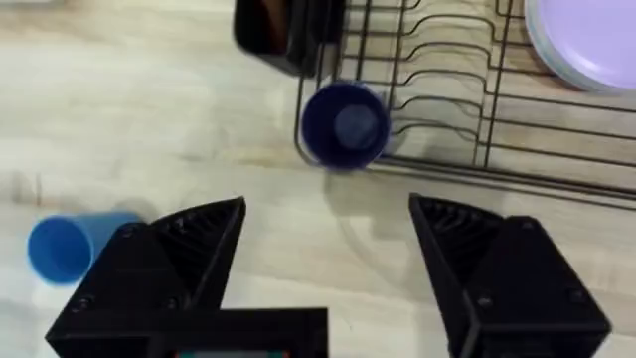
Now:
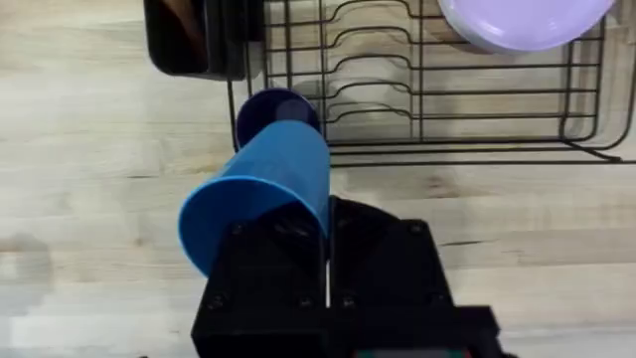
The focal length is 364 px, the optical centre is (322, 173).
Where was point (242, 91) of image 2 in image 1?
[308, 92]
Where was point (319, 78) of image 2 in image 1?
[387, 89]
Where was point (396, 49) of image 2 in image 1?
[473, 69]
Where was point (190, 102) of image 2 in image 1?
[255, 95]
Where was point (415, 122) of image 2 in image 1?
[481, 149]
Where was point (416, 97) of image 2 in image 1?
[486, 123]
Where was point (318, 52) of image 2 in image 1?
[391, 63]
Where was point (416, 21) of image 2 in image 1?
[498, 46]
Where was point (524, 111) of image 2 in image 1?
[603, 156]
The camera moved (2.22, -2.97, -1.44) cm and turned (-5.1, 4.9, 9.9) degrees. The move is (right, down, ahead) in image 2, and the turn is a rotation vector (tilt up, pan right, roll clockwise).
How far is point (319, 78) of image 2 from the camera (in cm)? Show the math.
In image 1: (387, 89)
Lens distortion: small
Corrected for the turn = (387, 89) rotated by (5.1, -4.9, -9.9) degrees = (338, 48)
Parallax in y = 48 - 78 = -30 px
Pixels from centre = 48 - 173 = -125 px
Depth = (focal length × move down - pixels from centre × move ahead) / parallax = (364 × (-2.97) - (-125) × (-1.44)) / (-30) = (-1081.08 - 180) / (-30) = -1261.08 / (-30) = 42.0 cm
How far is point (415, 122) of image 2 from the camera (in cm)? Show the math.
In image 1: (481, 149)
Lens distortion: small
Corrected for the turn = (481, 149) rotated by (5.1, -4.9, -9.9) degrees = (438, 94)
Parallax in y = 94 - 122 = -28 px
Pixels from centre = 94 - 173 = -79 px
Depth = (focal length × move down - pixels from centre × move ahead) / parallax = (364 × (-2.97) - (-79) × (-1.44)) / (-28) = (-1081.08 - 113.76) / (-28) = -1194.84 / (-28) = 42.7 cm
